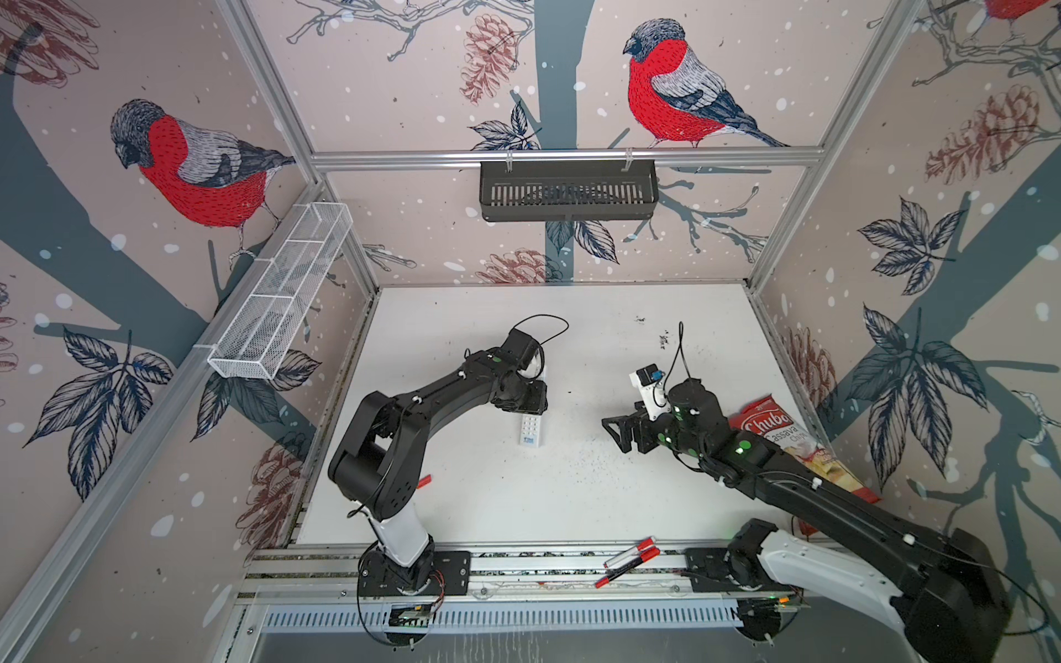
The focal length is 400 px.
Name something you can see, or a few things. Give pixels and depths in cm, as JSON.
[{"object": "white wire mesh basket", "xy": [257, 336], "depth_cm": 73.2}, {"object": "aluminium frame corner post", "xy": [246, 33], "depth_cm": 75.9}, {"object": "aluminium horizontal crossbar", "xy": [621, 158], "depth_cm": 94.4}]
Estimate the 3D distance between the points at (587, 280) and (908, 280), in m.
0.764
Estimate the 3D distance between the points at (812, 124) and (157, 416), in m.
1.338
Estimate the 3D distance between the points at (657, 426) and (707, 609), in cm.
34.1
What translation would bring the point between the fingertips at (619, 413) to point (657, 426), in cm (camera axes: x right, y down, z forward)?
4.4, -0.2, -10.8
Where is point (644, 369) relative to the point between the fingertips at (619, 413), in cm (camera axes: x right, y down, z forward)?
2.4, -10.0, -9.9
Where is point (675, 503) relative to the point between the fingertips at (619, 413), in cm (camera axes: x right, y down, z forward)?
12.1, 19.3, 2.7
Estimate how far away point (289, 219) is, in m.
0.890
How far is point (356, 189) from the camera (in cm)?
105.1
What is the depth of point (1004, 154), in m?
0.567
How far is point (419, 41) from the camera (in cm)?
81.3
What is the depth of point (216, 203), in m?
0.720
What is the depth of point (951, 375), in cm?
64.9
